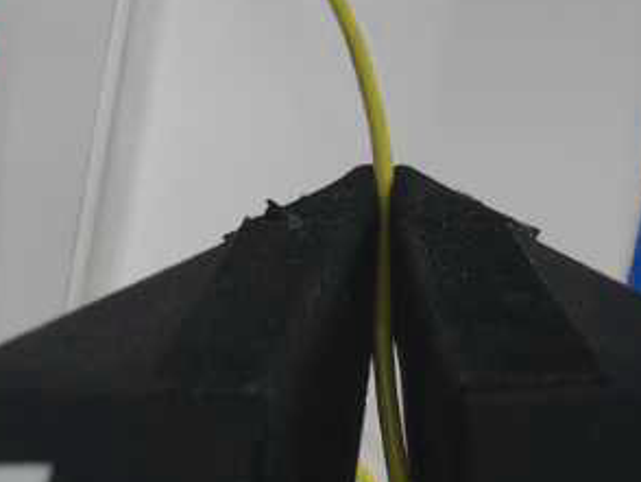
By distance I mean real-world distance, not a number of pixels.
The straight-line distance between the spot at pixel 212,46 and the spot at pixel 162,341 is 13.2 cm.
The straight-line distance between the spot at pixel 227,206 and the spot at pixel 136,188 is 1.5 cm.
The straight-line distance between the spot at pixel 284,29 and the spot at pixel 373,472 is 7.6 cm.
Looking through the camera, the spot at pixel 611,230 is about 22.8 cm away.
